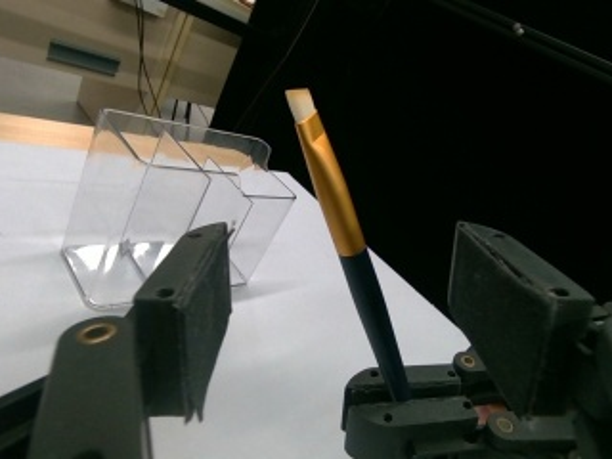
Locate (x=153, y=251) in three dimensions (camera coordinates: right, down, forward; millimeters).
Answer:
(-88, 13, 236)

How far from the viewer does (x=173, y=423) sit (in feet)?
0.67

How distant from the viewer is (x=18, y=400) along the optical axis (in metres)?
0.06

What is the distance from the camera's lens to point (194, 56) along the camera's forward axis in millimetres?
1441

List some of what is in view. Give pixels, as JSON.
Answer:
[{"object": "clear organizer", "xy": [171, 201]}]

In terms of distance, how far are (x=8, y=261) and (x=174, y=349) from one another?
0.725 ft

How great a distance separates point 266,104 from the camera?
137.0 cm

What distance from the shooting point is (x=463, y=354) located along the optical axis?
163 mm

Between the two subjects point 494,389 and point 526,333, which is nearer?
point 526,333

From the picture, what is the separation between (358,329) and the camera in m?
0.36

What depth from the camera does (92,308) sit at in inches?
9.26

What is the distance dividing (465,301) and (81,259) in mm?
224

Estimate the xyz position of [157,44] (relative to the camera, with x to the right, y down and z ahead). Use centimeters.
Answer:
(-49.0, -60.9, 134.7)

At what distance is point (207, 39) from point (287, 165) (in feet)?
1.78

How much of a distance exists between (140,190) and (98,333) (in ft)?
0.49

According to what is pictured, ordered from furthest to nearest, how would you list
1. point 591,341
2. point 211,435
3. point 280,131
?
point 280,131
point 211,435
point 591,341

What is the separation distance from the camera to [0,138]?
0.36 meters

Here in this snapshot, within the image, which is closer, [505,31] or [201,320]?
[201,320]
